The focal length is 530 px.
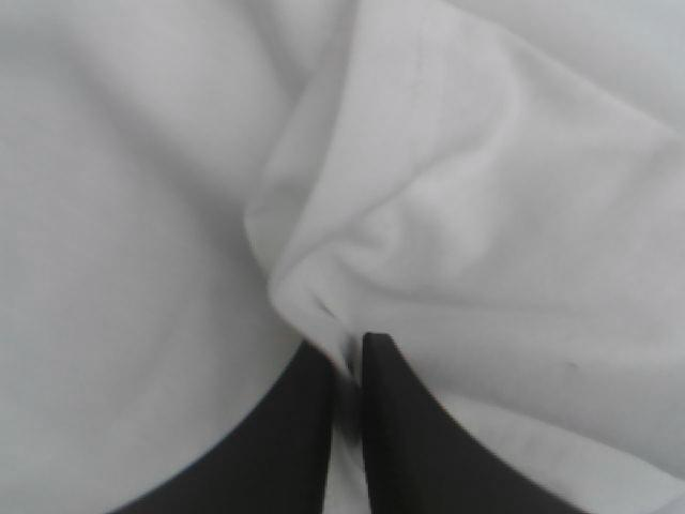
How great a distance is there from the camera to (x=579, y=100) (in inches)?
4.81

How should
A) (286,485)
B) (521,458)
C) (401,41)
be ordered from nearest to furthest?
(286,485) < (401,41) < (521,458)

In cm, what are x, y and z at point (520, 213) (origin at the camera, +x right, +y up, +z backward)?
(4.5, 0.5, -13.2)

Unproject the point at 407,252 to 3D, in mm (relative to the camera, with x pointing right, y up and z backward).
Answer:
(17, -5, -135)

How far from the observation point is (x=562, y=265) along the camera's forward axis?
0.13 meters

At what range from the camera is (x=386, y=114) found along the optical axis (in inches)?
4.97

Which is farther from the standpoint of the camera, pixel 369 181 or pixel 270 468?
pixel 369 181

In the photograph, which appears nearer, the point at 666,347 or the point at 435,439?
the point at 435,439

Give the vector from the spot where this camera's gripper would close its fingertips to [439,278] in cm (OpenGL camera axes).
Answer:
(2.4, 2.0, -1.4)

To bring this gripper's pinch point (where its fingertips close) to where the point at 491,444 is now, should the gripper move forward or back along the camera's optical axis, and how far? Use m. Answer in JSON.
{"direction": "forward", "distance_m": 0.025}

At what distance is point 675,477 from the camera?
0.475 ft

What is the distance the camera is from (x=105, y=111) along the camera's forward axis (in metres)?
0.14

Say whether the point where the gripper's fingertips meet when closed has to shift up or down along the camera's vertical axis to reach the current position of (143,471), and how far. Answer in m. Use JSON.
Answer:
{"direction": "down", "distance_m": 0.046}

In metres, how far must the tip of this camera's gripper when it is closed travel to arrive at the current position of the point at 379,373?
0.03

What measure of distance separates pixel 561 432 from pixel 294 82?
11.7cm

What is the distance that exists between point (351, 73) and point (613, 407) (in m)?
0.11

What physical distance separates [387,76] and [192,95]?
1.92 inches

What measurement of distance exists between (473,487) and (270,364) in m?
0.10

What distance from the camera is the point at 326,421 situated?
10.1cm

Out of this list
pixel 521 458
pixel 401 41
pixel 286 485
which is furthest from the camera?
pixel 521 458

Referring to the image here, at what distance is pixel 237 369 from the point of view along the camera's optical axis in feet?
0.51

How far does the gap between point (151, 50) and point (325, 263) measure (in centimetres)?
6.8

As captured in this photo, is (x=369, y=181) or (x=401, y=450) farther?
(x=369, y=181)

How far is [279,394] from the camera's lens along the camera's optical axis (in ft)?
0.29

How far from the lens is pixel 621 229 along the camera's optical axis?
0.426 ft

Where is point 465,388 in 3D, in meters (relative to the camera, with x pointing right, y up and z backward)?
(0.034, -0.042, -0.144)

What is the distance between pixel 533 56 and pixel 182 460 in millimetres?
155
